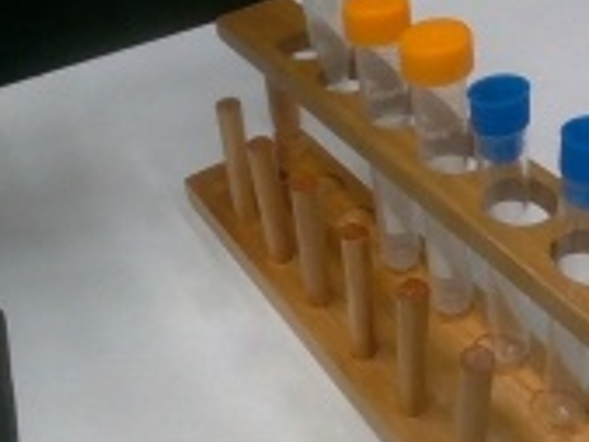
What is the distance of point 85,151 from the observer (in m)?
0.418

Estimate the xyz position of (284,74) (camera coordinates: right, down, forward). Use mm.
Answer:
(-4, -55, 294)

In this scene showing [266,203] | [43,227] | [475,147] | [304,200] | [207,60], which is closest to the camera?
[475,147]

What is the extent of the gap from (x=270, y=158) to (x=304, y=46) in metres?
0.058

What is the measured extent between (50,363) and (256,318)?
0.279ft

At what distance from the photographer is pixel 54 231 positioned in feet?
1.207

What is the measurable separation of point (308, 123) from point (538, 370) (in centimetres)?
20.4

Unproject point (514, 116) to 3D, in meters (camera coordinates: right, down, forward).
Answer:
(0.057, -0.027, 0.199)

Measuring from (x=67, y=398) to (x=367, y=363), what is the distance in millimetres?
117

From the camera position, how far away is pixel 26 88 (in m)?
0.476

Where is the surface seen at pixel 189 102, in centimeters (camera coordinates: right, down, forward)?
(-6.0, -6.7, 44.6)

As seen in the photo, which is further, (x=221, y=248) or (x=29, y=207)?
(x=29, y=207)

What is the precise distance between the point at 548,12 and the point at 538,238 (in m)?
0.321

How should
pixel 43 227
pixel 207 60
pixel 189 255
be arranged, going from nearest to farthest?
pixel 189 255 → pixel 43 227 → pixel 207 60

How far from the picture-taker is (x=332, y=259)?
12.28 inches

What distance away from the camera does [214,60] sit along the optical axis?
48.0 cm

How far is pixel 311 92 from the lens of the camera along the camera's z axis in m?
0.280

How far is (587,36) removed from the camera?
45.9cm

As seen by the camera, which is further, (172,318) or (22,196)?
(22,196)

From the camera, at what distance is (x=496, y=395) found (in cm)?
25.5

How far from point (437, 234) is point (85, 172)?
0.710ft

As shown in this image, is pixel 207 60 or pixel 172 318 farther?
pixel 207 60

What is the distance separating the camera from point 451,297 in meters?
0.278
